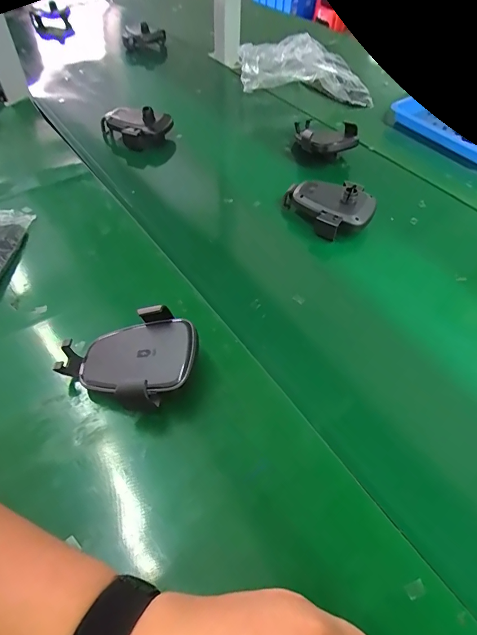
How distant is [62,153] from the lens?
24.39 inches

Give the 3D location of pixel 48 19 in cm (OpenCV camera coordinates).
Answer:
(-49.7, -78.0, 103.4)

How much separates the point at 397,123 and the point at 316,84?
190mm

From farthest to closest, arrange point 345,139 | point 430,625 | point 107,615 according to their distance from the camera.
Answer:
point 345,139 > point 430,625 > point 107,615

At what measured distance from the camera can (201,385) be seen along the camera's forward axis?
35.8 cm

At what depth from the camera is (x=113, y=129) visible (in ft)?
2.21

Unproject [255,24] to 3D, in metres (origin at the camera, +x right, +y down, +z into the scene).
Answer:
(0.036, -0.641, 0.865)

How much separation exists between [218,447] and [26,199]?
44.6cm

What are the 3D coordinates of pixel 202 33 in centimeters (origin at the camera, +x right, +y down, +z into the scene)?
(-9.5, -74.0, 103.0)

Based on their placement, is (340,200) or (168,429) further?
(340,200)

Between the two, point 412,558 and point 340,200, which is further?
point 340,200

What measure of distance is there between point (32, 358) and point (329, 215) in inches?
14.30

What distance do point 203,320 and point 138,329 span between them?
0.07 metres

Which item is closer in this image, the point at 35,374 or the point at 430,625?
the point at 430,625

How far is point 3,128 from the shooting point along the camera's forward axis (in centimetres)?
70.4

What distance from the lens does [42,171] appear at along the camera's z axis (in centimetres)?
59.8

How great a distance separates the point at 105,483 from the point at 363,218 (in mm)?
404

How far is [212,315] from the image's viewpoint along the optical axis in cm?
40.1

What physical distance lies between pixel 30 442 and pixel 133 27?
1030 millimetres

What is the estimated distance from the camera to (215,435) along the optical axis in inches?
12.97

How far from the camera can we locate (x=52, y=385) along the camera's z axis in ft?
1.13

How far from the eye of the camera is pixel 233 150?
1025mm

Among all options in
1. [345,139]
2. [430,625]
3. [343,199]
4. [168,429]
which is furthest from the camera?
[345,139]
